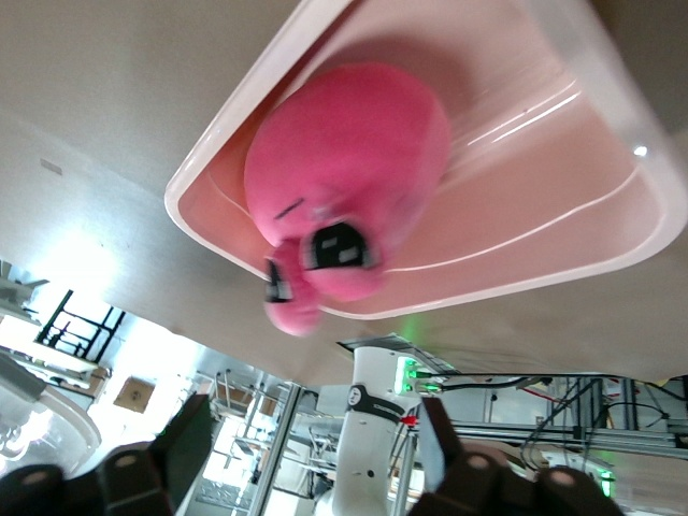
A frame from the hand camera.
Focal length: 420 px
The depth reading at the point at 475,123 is 34.5 cm.
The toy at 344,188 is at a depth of 25.9 cm.
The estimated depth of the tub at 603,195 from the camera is 28.2 cm.
